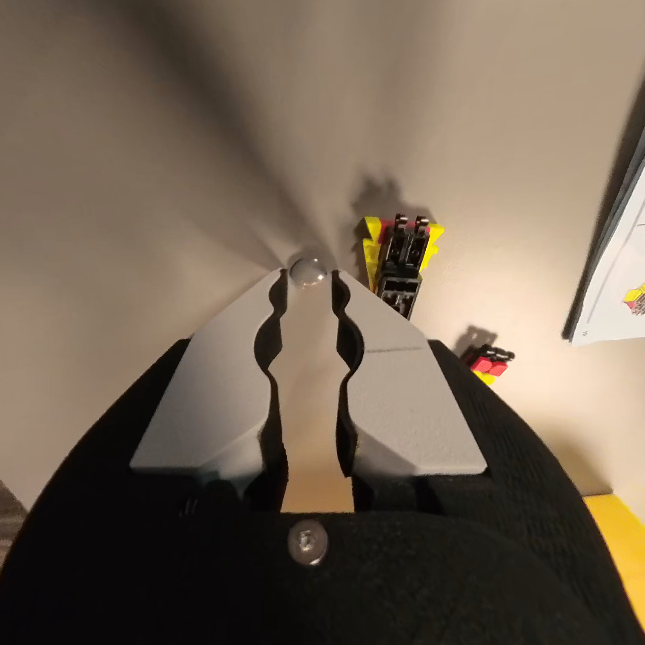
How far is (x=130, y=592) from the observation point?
0.05 m

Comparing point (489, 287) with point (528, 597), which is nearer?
point (528, 597)

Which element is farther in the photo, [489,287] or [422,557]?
[489,287]

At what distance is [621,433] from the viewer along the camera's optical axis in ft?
0.75

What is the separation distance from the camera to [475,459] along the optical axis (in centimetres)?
6.8

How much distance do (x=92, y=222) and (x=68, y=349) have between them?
0.250 ft

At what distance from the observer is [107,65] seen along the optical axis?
0.11 meters

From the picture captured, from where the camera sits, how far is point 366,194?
0.444ft

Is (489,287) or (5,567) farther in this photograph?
(489,287)

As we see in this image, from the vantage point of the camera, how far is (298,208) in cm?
13.7

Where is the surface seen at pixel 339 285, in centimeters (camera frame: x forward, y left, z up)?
(12.2, -0.6, 1.4)

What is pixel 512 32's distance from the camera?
10.7 cm

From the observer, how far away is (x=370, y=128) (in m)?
0.12

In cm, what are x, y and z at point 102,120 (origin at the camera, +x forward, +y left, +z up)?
(11.6, 7.9, 7.3)

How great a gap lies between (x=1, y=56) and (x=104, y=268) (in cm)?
7.8

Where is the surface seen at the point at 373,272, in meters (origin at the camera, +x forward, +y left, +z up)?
(0.148, -0.022, 0.023)

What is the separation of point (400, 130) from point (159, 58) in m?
0.09

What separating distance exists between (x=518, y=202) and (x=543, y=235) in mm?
20

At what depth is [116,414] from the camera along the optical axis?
0.07 metres

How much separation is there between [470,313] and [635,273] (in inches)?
2.77

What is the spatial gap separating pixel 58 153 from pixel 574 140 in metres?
0.19
